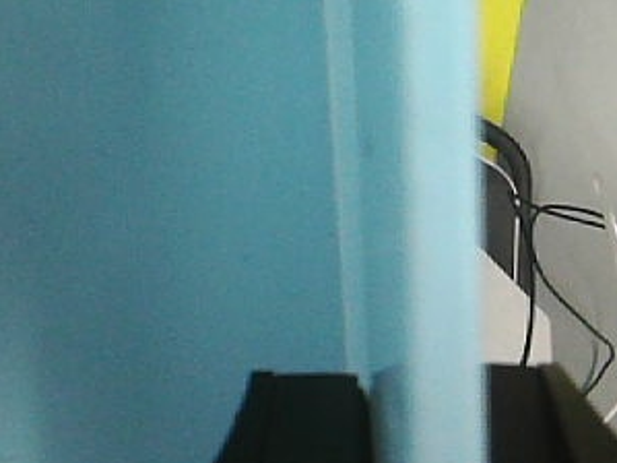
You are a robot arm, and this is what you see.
How far does the camera sit from the spot at <112, 402> (cm)? Reply in plain English.
I'd say 19.8cm.
Which of the spot at <320, 395> or the spot at <430, 184> is the shorter distance from the camera? Reply in plain English.
Looks like the spot at <430, 184>.
From this vantage point, how far off is the spot at <298, 180> (cm)? Reply in plain English.
20.4cm.
